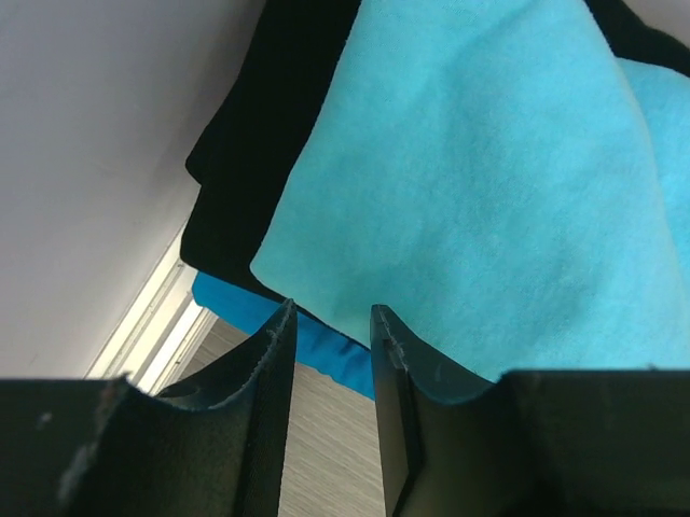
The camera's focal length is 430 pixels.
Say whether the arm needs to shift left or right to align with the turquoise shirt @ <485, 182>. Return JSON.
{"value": "right"}
